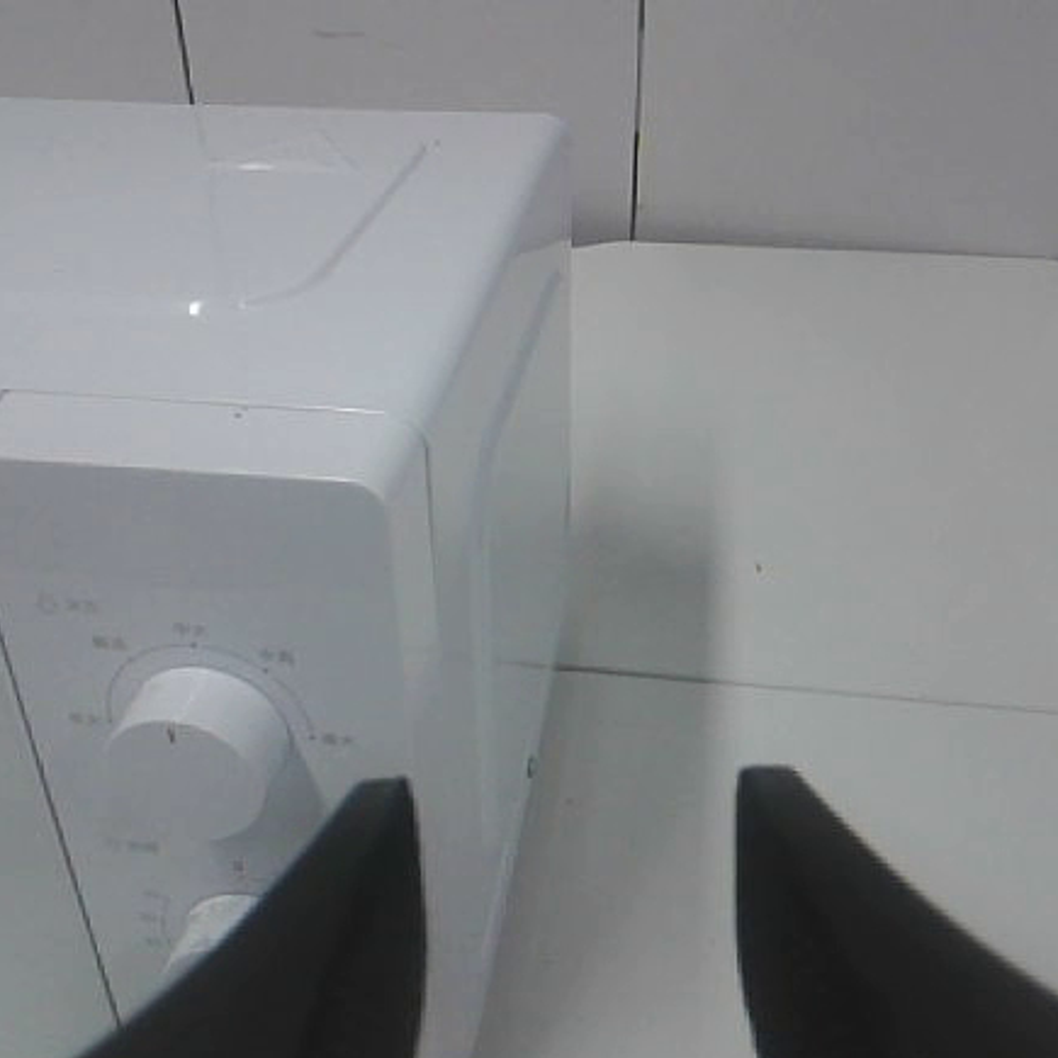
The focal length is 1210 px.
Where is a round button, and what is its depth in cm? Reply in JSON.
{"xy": [200, 747], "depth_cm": 26.0}
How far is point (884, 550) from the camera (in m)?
0.678
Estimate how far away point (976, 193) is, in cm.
99.4
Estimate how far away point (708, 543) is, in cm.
68.0
